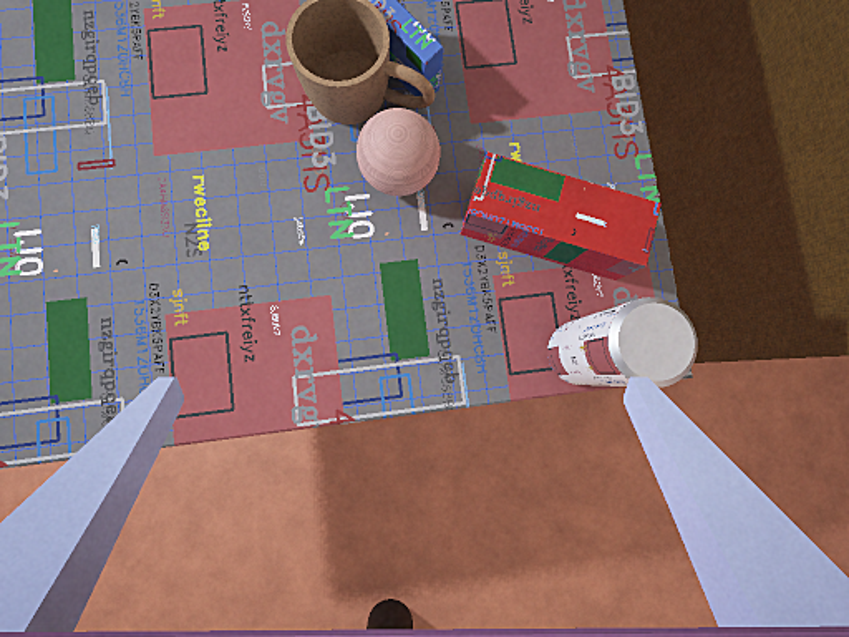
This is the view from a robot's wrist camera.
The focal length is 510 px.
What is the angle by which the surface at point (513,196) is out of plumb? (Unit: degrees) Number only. 90
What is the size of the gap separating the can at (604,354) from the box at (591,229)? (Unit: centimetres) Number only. 4.2
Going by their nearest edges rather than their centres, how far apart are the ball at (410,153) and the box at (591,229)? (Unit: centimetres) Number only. 3.3
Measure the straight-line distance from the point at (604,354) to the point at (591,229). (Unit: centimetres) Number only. 11.7
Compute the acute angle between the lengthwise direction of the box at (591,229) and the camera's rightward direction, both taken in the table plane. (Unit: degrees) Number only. 16
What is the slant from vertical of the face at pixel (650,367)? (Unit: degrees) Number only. 90
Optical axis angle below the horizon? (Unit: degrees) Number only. 83
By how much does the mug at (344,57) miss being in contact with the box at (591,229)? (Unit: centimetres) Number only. 6.4
